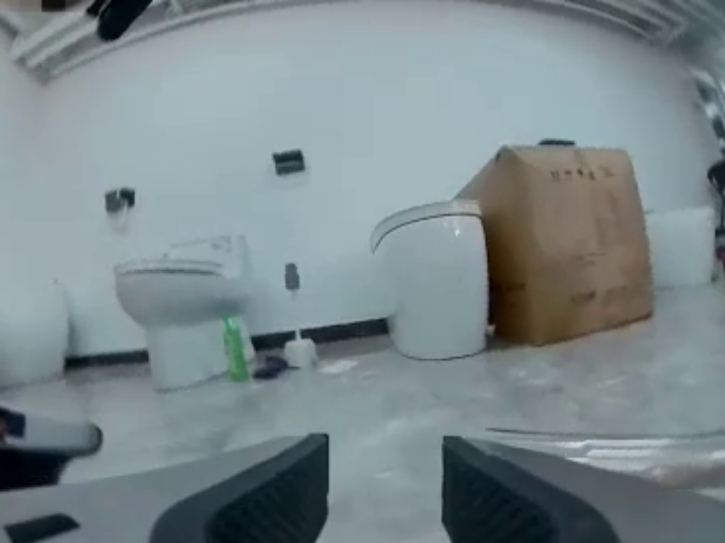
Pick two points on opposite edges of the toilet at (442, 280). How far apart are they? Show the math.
Actual size ≈ 31.3 cm
Edge pixels: (390, 288), (486, 274)
Apparent size = √((486 - 390)² + (288 - 274)²) = 97 px
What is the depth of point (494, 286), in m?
1.082
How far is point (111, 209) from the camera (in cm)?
146.7
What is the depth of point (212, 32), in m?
1.642
